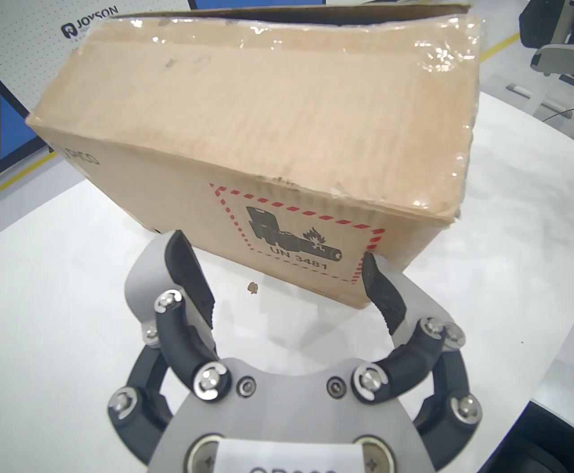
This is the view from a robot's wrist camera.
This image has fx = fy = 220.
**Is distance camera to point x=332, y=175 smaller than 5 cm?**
no

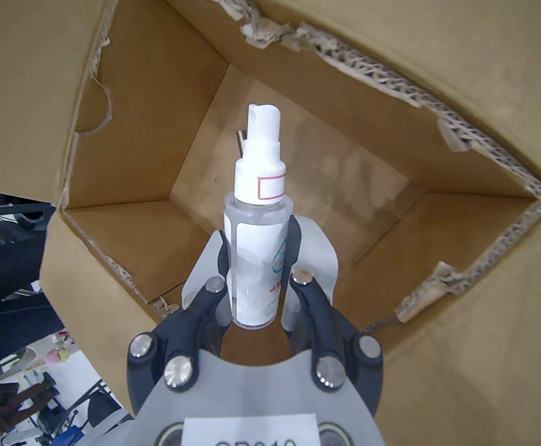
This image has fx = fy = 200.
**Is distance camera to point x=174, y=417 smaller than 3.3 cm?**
no

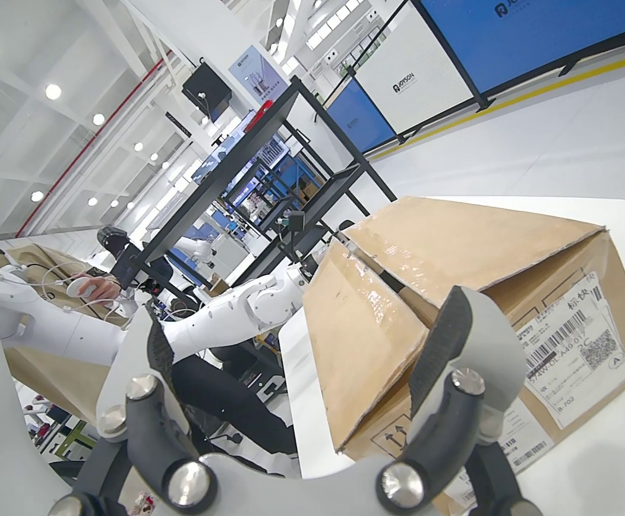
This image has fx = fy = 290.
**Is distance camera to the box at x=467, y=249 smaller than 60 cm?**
yes

